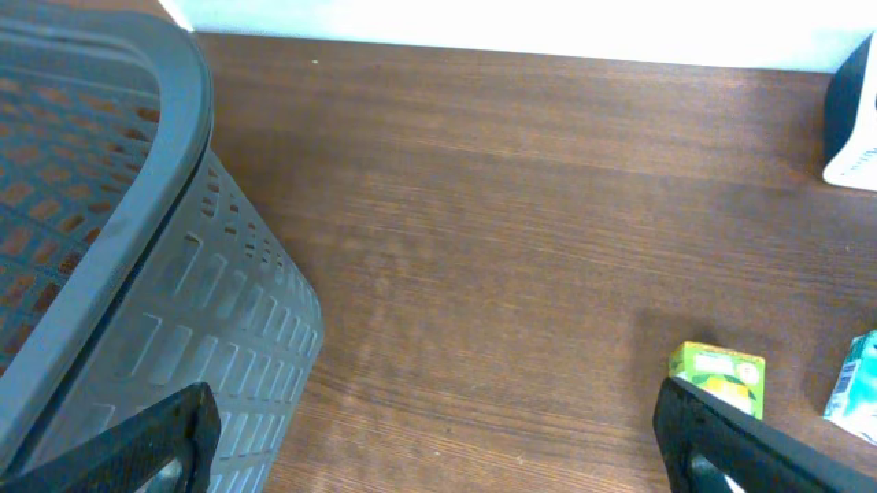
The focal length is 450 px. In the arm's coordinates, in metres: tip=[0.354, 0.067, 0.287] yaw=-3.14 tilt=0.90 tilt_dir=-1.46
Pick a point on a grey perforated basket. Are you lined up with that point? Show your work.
Grey perforated basket: pixel (159, 300)
Going straight down, the gripper lands at: (486, 443)
Offset right in the image ~ -0.119 m
Offset up in the image ~ 0.045 m
Image right, in the arm's axes = (cos(yaw), sin(yaw)) = (cos(-3.14), sin(-3.14)) = (-1.000, -0.002)
Image up, in the arm's axes = (-sin(yaw), cos(yaw)) = (0.002, -1.000)
Move = offset right * image right + offset up * image up = -0.119 * (-1.000, -0.002) + 0.045 * (0.002, -1.000) = (0.119, -0.045) m
New position = tip + move = (0.354, 0.067) + (0.119, -0.045) = (0.473, 0.022) m
Distance to move = sqrt(0.119**2 + (-0.045)**2) = 0.127 m
Lined up (within 0.02 m)? 0.127 >= 0.02, so no
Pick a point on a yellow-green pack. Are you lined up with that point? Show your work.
Yellow-green pack: pixel (722, 370)
Going straight down, the gripper lands at: (486, 443)
Offset right in the image ~ 0.174 m
Offset up in the image ~ 0.048 m
Image right, in the arm's axes = (cos(yaw), sin(yaw)) = (cos(-3.14), sin(-3.14)) = (-1.000, -0.002)
Image up, in the arm's axes = (-sin(yaw), cos(yaw)) = (0.002, -1.000)
Move = offset right * image right + offset up * image up = 0.174 * (-1.000, -0.002) + 0.048 * (0.002, -1.000) = (-0.174, -0.048) m
New position = tip + move = (0.354, 0.067) + (-0.174, -0.048) = (0.180, 0.019) m
Distance to move = sqrt((-0.174)**2 + (-0.048)**2) = 0.180 m
Lined up (within 0.02 m)? 0.180 >= 0.02, so no
